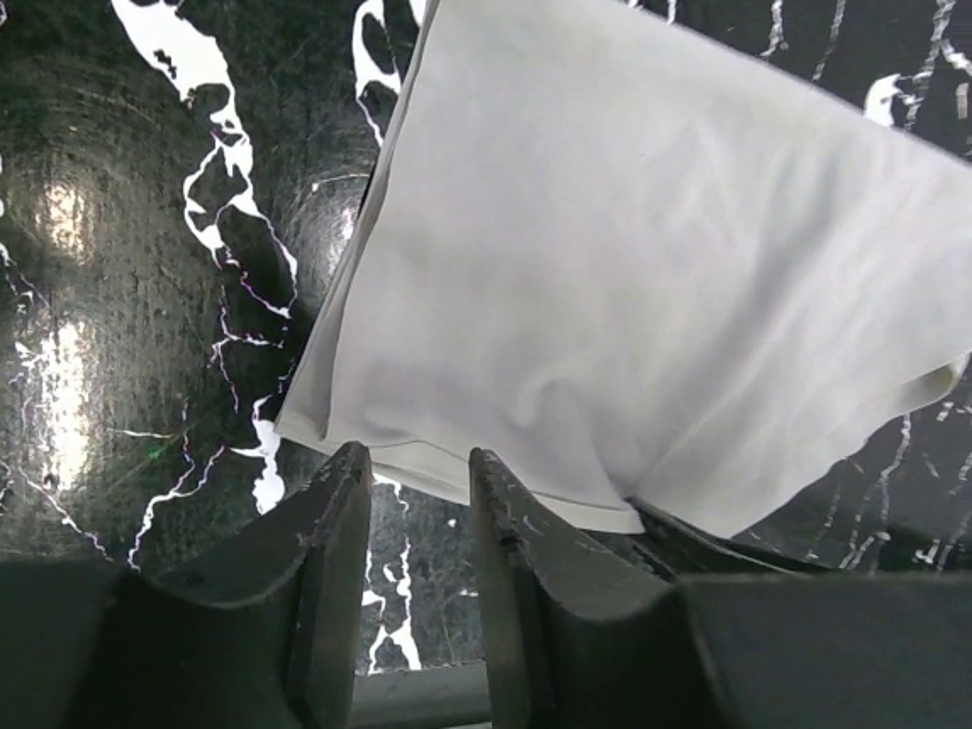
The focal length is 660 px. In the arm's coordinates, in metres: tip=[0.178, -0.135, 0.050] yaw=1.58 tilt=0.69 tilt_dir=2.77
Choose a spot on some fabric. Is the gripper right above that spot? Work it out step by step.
Fabric: pixel (642, 267)
Going straight down, the gripper lands at: (381, 409)
Offset right in the image ≈ 0.081 m
Offset up in the image ≈ 0.040 m
Image right, in the arm's axes = (cos(yaw), sin(yaw)) = (cos(1.58), sin(1.58)) = (-0.009, 1.000)
Image up, in the arm's axes = (-sin(yaw), cos(yaw)) = (-1.000, -0.009)
Move = offset right · image right + offset up · image up = 0.081 · (-0.009, 1.000) + 0.040 · (-1.000, -0.009) = (-0.041, 0.081) m
Goal = tip + move = (0.178, -0.135) + (-0.041, 0.081) = (0.137, -0.054) m
Distance to move = √((-0.041)² + 0.081²) = 0.091 m
Lined up (within 0.02 m)? 0.091 ≥ 0.02, so no
